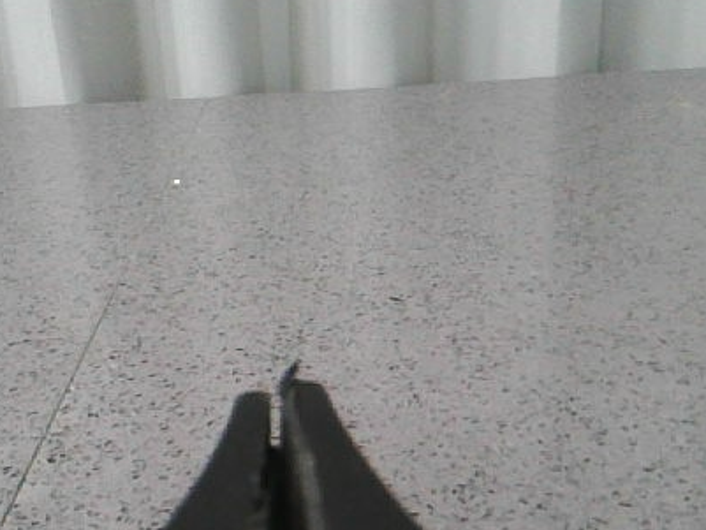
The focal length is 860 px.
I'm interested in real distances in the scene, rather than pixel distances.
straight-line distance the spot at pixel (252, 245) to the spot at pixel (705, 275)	0.197 m
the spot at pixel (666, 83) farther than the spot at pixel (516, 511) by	0.410 m
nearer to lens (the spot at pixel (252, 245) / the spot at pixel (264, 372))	the spot at pixel (264, 372)
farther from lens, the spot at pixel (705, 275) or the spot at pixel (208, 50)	the spot at pixel (208, 50)
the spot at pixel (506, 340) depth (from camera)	0.334 m
